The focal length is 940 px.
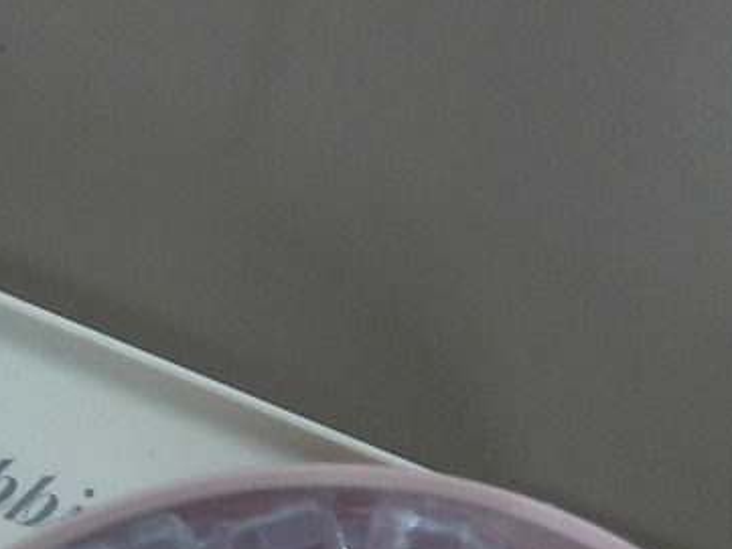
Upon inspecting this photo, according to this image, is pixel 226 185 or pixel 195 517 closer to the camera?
pixel 195 517

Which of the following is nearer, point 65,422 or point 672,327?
point 65,422

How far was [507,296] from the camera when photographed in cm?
25.5

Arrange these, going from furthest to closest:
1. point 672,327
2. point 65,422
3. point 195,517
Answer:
point 672,327, point 65,422, point 195,517

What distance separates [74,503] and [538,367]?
126 millimetres

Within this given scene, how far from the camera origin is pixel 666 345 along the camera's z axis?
0.26 metres

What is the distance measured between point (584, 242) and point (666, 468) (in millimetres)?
64

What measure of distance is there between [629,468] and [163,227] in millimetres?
139

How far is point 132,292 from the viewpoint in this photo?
242 millimetres

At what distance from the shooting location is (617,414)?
25.6 cm

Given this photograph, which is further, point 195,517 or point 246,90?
point 246,90

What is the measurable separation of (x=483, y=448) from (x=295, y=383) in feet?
0.17

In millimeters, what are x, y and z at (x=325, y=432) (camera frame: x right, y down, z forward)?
(-10, 40, 239)

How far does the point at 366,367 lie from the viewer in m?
0.25

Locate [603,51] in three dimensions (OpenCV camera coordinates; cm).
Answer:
(6.3, -5.9, 26.6)

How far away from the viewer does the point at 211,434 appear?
23.9 cm

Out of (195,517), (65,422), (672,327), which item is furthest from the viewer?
(672,327)

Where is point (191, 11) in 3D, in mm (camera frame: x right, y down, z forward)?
(-46, -70, 253)

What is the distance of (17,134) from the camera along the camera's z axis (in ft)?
0.80

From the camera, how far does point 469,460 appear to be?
0.25m

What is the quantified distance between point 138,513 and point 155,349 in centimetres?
8.6

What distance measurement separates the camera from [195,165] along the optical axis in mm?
248

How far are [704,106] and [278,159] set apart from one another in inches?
4.55
